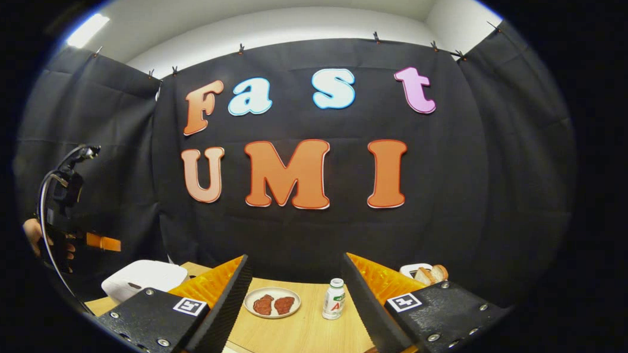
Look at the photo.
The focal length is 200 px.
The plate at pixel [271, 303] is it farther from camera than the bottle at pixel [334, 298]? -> Yep
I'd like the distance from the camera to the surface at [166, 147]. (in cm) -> 94.5 cm
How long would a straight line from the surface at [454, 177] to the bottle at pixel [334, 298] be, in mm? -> 712 mm
